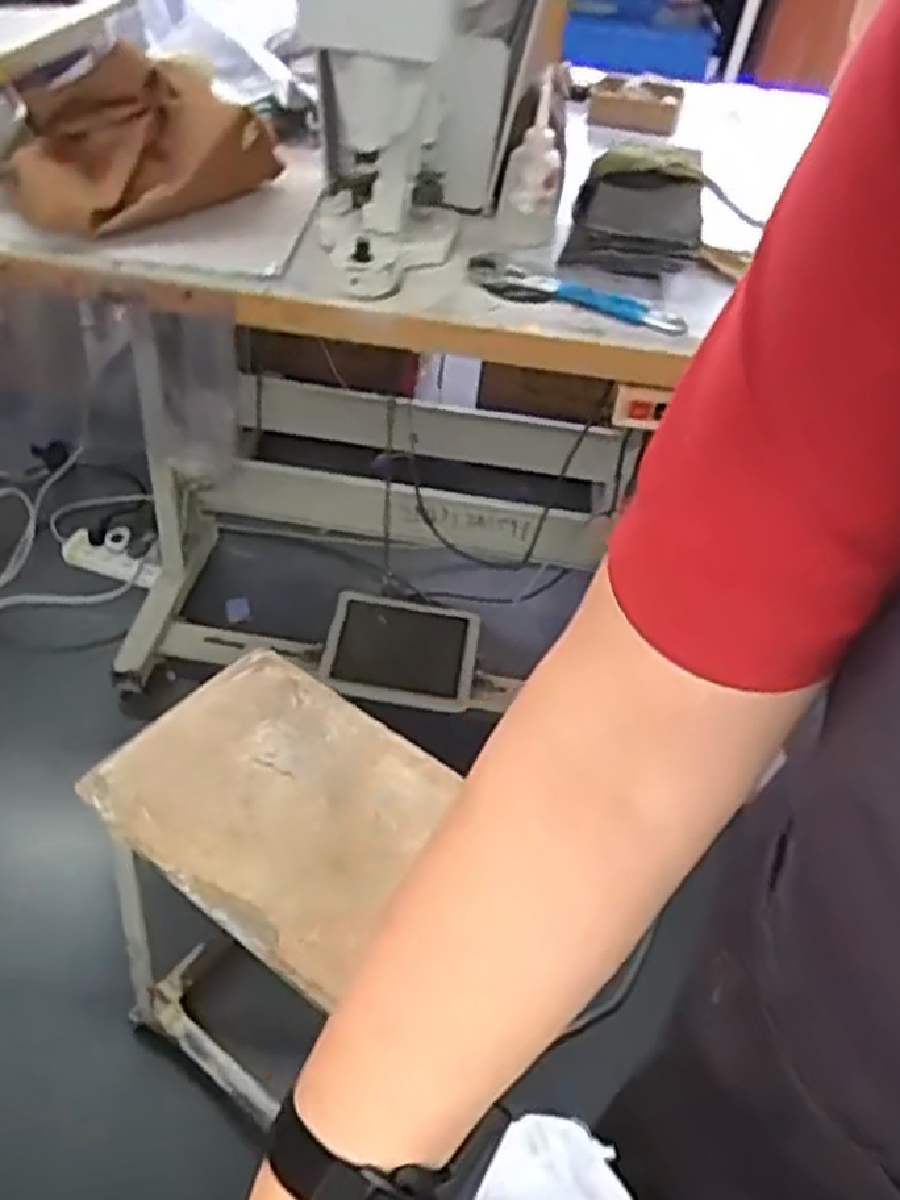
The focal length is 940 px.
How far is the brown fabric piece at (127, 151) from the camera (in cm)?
106.2
